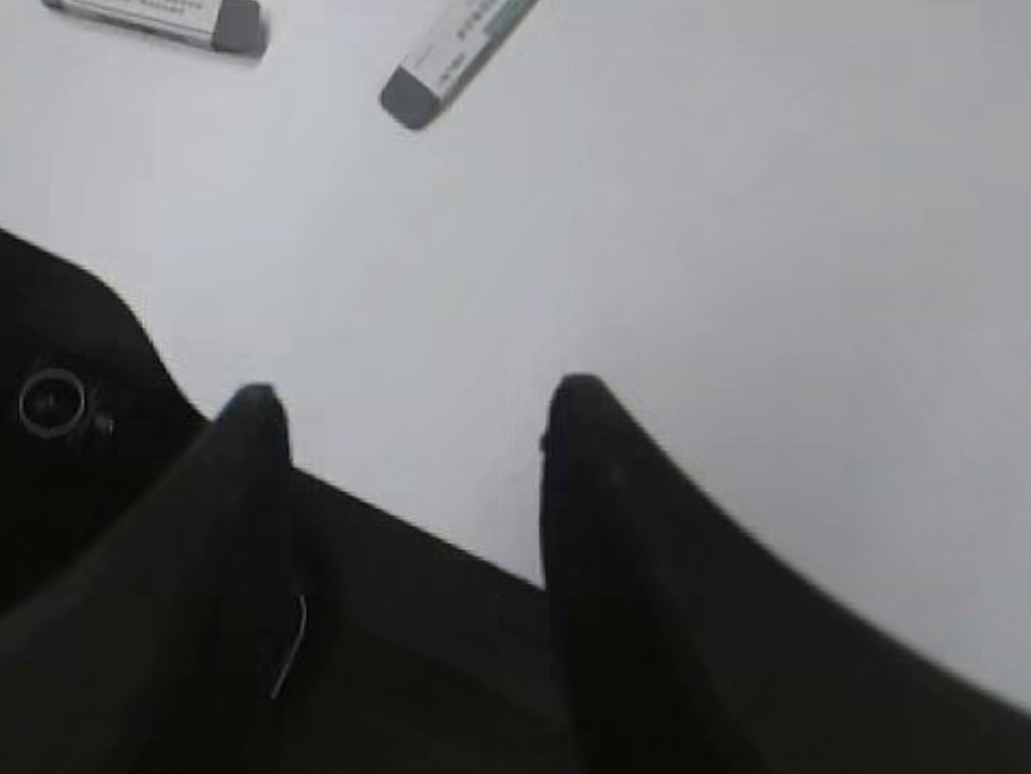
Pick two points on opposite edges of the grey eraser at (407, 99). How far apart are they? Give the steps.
True span ≈ 1.6 cm
Edges: (387, 83), (432, 120)
Apparent span = √((432 - 387)² + (120 - 83)²) = 58 px
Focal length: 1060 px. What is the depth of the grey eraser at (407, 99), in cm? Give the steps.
Distance from the camera = focal length · true span / apparent span = 1060 · 1.6 / 58 = 29.2 cm
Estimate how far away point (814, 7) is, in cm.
30.7
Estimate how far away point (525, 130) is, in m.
0.30
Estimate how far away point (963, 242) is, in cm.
30.1
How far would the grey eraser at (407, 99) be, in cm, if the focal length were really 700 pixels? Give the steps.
Distance from the camera = focal length · true span / apparent span = 700 · 1.6 / 58 = 19.3 cm
